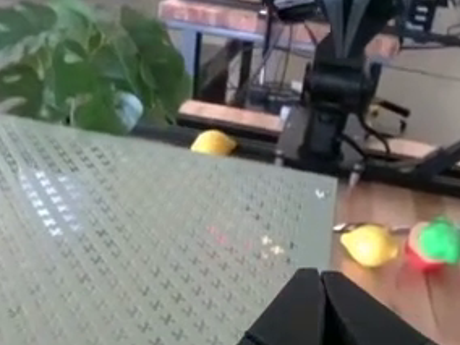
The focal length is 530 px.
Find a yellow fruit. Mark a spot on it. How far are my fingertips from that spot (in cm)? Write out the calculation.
Where the fingertips would meet: at (317, 303), depth ~ 11.0 cm
Yellow fruit: at (371, 247), depth ~ 54.4 cm
Ahead = object depth - fingertip depth = 54.4 - 11.0 = 43.4 cm
Right of the fingertips ~ 9.6 cm
Down from the fingertips ~ 1.7 cm
Straight-line distance = sqrt(ahead**2 + right**2 + down**2) = sqrt(43.4**2 + 9.6**2 + 1.7**2) = 44.5 cm
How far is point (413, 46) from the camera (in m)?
1.653
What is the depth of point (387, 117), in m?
3.219
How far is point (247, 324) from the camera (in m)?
0.243
